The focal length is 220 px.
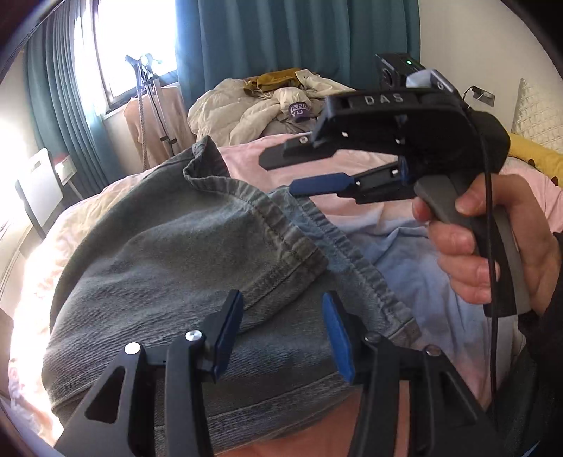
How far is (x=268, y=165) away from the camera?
0.15 m

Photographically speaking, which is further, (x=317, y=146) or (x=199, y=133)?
(x=199, y=133)

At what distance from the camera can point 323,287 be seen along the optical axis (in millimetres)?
158

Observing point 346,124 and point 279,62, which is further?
point 279,62

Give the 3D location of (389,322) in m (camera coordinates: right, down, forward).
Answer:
(0.078, 0.060, 0.135)

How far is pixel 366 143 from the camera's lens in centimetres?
11.8

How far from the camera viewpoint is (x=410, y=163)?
12.7 cm

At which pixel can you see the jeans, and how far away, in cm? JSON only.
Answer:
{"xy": [168, 267], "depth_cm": 14.5}

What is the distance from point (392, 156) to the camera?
0.40 meters

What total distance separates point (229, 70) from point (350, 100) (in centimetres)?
134.5

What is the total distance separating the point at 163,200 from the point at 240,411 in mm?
190

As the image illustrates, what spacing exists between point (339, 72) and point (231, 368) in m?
1.62

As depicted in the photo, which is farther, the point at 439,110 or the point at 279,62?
the point at 279,62

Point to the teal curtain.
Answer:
[295, 35]

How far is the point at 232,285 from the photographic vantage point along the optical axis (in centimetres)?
14.0

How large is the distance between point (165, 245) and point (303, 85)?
3.561 ft

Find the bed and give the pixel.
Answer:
[373,162]

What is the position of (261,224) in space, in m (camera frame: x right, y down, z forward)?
(-0.015, -0.011, 0.159)

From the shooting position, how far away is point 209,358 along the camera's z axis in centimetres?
6.9

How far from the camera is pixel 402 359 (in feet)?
0.21
